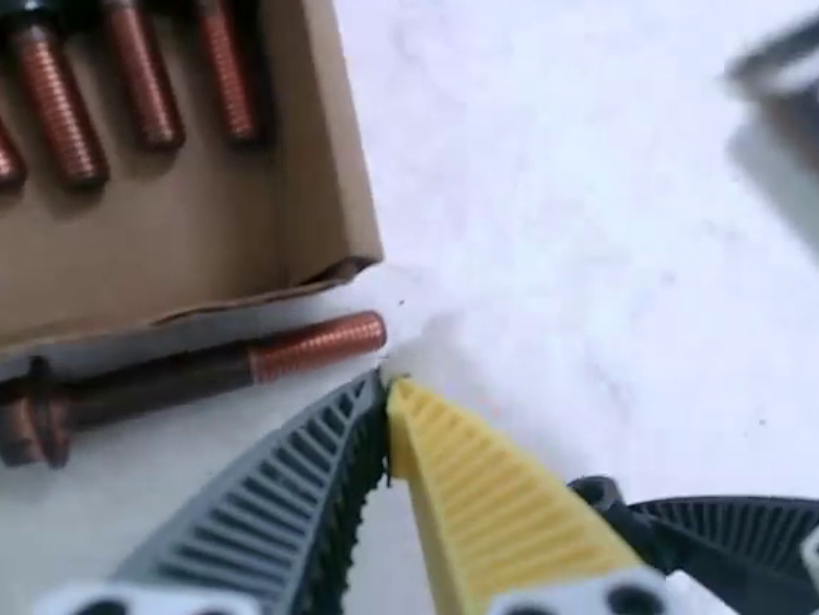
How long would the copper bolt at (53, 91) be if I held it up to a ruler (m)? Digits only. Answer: 0.037
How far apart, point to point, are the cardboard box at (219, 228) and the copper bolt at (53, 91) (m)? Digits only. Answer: 0.045
